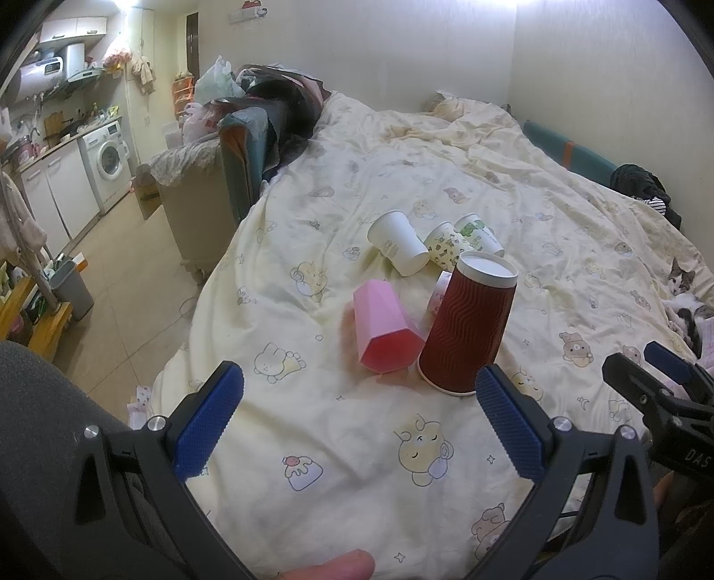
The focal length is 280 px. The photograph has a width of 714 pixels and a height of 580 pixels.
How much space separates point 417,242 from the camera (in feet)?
1.250

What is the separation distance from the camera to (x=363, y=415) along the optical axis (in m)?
0.224

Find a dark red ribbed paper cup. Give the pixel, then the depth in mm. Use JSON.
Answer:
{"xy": [469, 326], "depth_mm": 229}

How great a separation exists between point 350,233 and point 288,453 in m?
0.367

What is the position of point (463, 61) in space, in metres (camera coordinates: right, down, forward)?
(0.677, -1.443, 1.225)

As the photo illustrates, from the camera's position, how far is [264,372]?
0.808 feet

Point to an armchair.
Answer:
(37,416)

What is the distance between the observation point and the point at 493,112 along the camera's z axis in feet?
3.738

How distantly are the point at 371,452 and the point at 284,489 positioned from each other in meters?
0.078

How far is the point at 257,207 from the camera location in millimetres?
437

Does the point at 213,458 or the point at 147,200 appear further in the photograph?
the point at 147,200

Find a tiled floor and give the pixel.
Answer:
(121, 277)

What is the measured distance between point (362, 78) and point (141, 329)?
68.26 inches

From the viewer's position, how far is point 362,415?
0.223 m

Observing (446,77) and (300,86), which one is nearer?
(300,86)

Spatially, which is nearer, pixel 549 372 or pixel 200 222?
pixel 549 372

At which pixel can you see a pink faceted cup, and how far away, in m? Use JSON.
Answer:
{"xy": [384, 333], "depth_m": 0.253}

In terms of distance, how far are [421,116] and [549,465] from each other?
1.540 meters

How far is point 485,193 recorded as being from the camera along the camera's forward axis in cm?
64.5

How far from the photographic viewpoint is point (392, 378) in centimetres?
27.7

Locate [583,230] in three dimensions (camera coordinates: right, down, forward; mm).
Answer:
(622, -154, 558)
